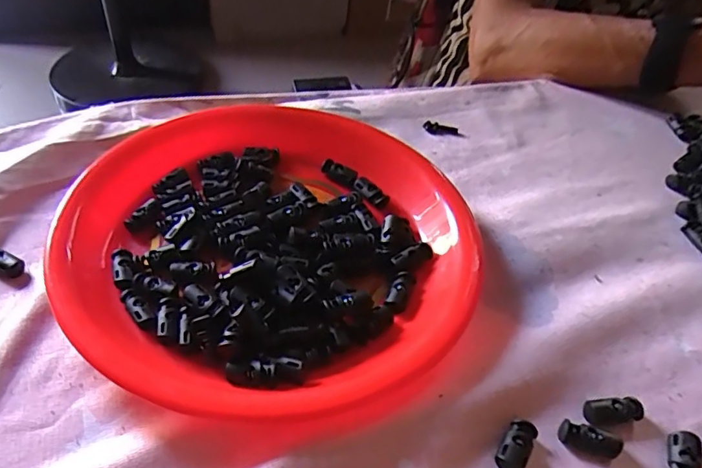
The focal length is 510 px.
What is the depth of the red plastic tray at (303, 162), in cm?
32.9
